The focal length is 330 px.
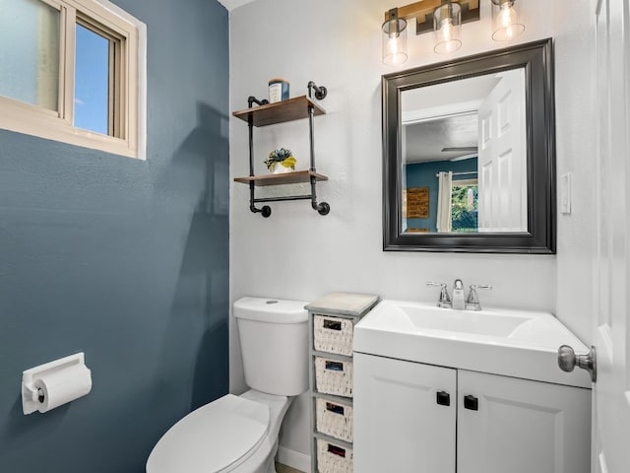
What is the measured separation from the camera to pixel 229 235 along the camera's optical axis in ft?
6.18

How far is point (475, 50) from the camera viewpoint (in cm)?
134

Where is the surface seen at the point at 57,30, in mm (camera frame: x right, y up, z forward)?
(-915, 733, 1169)

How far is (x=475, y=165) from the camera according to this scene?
4.40 ft

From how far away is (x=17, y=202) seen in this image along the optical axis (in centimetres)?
100

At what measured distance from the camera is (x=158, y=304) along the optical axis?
1.45 metres

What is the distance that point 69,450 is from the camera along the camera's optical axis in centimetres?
110

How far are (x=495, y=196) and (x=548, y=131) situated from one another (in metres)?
0.29

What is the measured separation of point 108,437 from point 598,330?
5.10 feet

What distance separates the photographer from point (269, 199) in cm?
167

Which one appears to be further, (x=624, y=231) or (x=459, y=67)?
(x=459, y=67)

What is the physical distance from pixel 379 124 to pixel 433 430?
1.21 metres

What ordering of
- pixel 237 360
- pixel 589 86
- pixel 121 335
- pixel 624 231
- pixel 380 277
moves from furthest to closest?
pixel 237 360, pixel 380 277, pixel 121 335, pixel 589 86, pixel 624 231

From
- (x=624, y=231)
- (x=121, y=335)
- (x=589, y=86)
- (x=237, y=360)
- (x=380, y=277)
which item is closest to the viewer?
(x=624, y=231)

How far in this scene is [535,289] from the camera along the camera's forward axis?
126 cm

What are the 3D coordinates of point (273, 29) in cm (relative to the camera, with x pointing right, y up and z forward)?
(-22, 111, 177)

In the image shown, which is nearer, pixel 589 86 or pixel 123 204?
pixel 589 86

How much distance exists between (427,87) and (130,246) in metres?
1.41

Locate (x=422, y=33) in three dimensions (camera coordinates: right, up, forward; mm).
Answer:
(468, 878, 1427)

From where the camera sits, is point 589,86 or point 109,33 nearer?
point 589,86

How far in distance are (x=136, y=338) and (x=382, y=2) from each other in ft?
5.95

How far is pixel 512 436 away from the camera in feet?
3.03

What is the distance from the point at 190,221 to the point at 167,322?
0.49 metres
